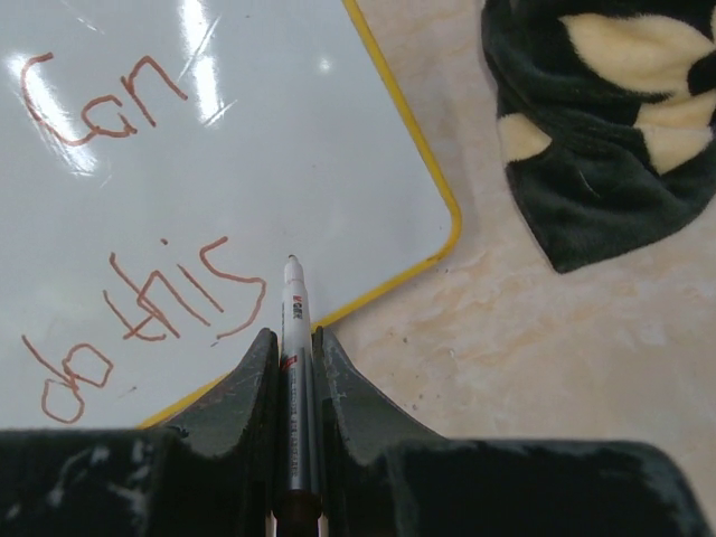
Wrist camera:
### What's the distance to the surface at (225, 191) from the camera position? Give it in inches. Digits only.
10.8

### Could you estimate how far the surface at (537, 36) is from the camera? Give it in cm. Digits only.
32.4

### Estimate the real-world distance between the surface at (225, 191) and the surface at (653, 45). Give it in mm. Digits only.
253

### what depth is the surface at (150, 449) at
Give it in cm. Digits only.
3.3

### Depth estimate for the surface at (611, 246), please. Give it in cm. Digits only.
29.3

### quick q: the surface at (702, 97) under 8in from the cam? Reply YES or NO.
NO.

